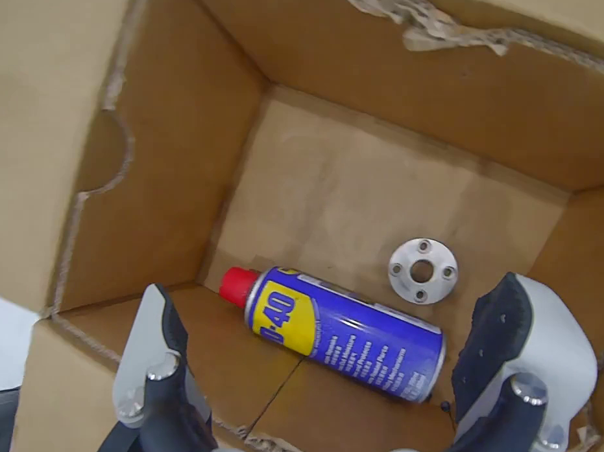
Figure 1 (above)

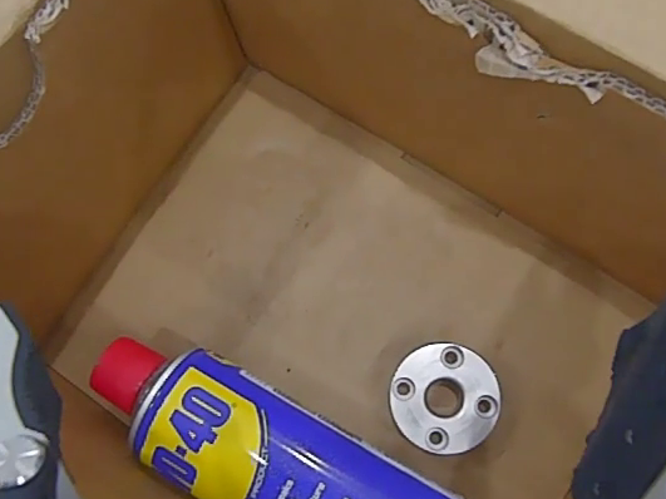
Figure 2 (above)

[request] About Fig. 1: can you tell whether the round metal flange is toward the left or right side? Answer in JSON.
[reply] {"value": "right"}
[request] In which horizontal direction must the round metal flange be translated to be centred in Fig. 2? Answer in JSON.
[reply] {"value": "left"}
